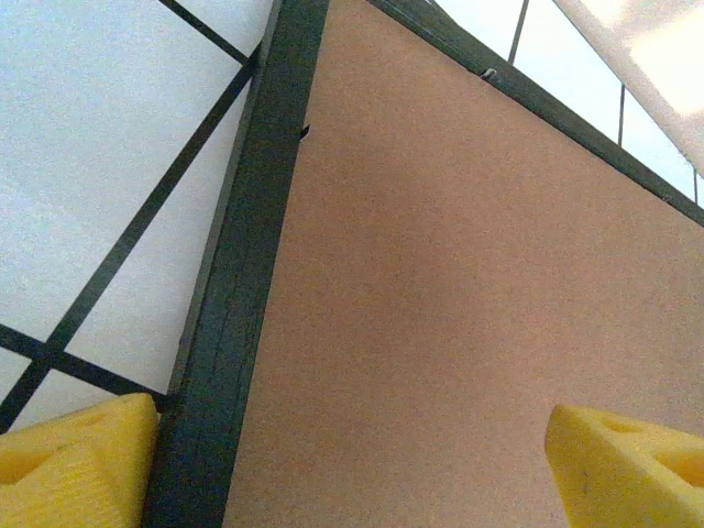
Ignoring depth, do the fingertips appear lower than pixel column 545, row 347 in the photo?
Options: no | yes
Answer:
yes
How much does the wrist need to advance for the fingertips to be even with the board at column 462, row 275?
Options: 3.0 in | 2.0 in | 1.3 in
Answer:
3.0 in
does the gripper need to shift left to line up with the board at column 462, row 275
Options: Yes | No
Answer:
No
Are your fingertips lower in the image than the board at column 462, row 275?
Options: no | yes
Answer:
yes
